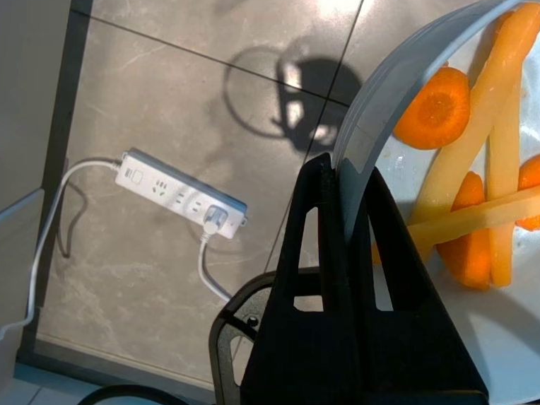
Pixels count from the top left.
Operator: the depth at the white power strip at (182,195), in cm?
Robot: ~75.0 cm
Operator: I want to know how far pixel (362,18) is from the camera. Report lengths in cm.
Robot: ~65.8 cm
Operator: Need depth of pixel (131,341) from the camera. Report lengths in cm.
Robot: ~90.9 cm
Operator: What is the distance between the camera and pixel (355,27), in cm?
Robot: ~66.2 cm
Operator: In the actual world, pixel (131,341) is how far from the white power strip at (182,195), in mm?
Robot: ~347 mm
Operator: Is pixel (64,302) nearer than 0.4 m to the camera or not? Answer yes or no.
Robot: no
